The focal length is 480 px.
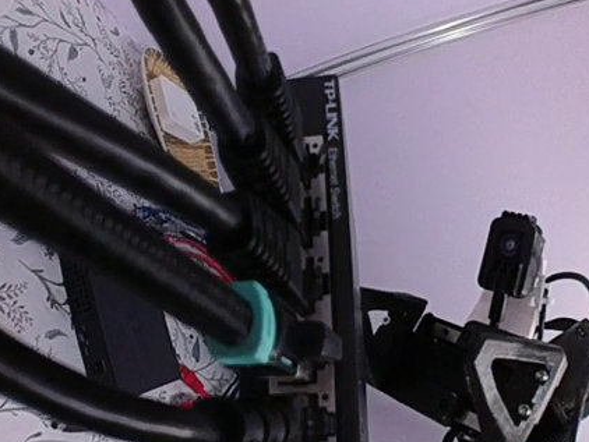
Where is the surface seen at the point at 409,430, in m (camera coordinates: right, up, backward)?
(0.178, -0.325, -0.676)

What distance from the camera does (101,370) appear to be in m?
0.328

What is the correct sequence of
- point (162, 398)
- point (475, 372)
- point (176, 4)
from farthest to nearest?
point (162, 398)
point (475, 372)
point (176, 4)

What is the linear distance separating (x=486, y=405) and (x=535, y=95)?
706 mm

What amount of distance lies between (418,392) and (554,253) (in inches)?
20.91

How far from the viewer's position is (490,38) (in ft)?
2.593

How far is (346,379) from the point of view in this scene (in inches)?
3.48

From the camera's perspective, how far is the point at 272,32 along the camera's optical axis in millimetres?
730

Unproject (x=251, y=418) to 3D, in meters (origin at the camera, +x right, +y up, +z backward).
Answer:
(-0.006, -0.027, -0.062)

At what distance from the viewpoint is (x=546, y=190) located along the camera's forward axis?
0.709 metres

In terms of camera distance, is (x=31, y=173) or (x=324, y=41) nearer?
(x=31, y=173)

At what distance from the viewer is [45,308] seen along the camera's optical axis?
1.021 ft

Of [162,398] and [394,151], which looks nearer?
[162,398]

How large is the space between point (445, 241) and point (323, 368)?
0.691m

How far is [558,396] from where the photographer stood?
0.958 feet

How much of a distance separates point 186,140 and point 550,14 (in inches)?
28.17

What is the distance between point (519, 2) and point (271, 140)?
35.15 inches

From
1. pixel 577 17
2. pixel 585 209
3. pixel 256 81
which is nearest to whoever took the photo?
pixel 256 81

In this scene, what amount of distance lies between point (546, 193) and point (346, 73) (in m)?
0.413

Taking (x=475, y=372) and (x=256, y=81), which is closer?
(x=256, y=81)

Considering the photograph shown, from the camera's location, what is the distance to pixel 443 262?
73.1 cm

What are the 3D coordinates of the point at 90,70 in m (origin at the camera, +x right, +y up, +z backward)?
(-0.227, 0.167, -0.477)

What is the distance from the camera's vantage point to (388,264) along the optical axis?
2.477ft
